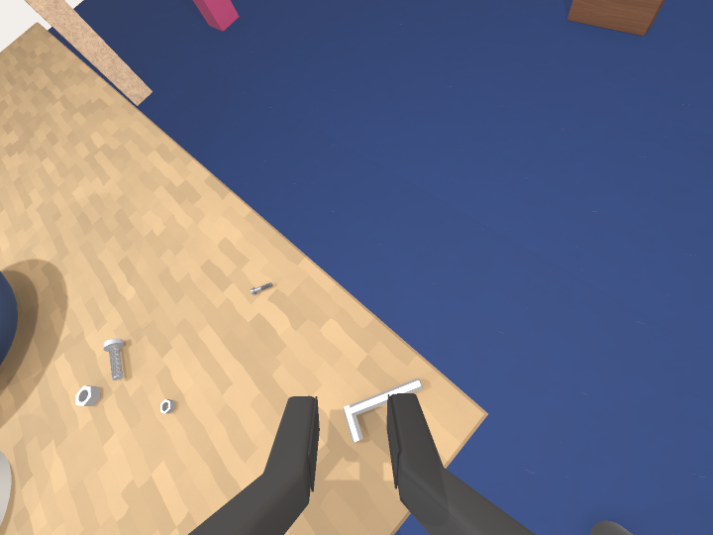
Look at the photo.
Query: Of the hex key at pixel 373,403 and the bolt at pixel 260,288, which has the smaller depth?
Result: The hex key
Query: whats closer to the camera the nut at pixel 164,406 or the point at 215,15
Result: The nut at pixel 164,406
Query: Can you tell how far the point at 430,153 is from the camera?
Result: ~1263 millimeters
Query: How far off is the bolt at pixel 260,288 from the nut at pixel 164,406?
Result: ~123 millimeters
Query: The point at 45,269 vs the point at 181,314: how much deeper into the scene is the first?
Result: ~80 millimeters
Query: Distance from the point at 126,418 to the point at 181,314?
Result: ~95 millimeters
